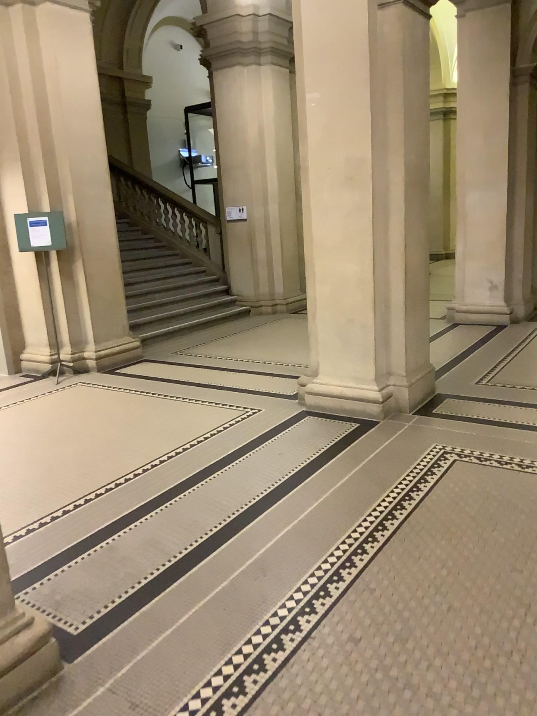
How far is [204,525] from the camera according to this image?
10.5 feet

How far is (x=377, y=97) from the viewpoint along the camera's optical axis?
440 centimetres

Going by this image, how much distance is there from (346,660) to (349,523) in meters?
1.00

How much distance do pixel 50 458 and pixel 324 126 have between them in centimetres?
318

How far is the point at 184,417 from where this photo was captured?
16.3 ft

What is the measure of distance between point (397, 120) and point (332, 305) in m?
1.48

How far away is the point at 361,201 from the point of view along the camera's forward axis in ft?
14.6

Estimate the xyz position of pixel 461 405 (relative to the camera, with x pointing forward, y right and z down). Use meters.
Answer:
(4.78, 1.57, 0.45)

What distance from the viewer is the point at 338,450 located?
4098 mm

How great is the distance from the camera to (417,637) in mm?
2275

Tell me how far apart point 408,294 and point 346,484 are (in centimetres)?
178

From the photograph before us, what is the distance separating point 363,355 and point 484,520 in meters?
1.90

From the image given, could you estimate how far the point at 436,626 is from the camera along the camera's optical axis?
233cm

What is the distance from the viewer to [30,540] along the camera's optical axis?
10.3 feet

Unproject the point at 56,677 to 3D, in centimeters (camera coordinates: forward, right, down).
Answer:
(220, -78, 121)

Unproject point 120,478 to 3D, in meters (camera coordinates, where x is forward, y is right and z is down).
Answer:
(3.88, -0.96, 0.84)

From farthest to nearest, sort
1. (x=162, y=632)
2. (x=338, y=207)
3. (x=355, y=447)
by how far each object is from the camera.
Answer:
1. (x=338, y=207)
2. (x=355, y=447)
3. (x=162, y=632)

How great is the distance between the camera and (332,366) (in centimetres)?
492

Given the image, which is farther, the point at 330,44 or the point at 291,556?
the point at 330,44

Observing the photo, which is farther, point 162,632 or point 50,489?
point 50,489

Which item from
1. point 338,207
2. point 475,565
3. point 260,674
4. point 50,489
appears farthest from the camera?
point 338,207

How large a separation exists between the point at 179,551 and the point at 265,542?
0.44m
